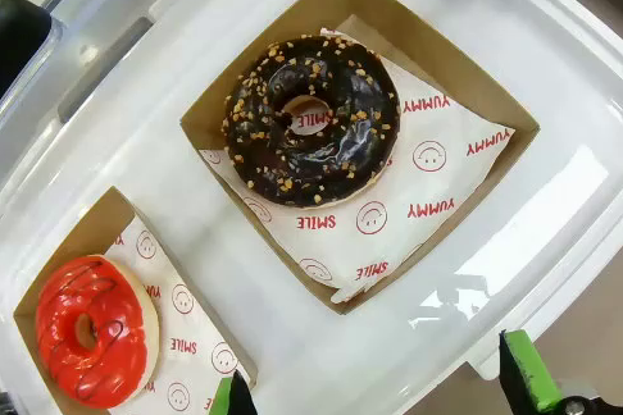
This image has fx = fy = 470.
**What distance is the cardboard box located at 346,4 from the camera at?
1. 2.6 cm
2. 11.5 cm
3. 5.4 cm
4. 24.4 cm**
4

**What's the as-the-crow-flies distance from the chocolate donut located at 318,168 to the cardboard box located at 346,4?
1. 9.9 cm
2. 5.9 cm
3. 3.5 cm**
1

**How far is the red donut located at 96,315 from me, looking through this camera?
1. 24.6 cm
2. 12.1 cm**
1

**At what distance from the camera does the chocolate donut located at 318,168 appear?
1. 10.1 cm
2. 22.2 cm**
2

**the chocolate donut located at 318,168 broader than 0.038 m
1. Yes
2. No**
1

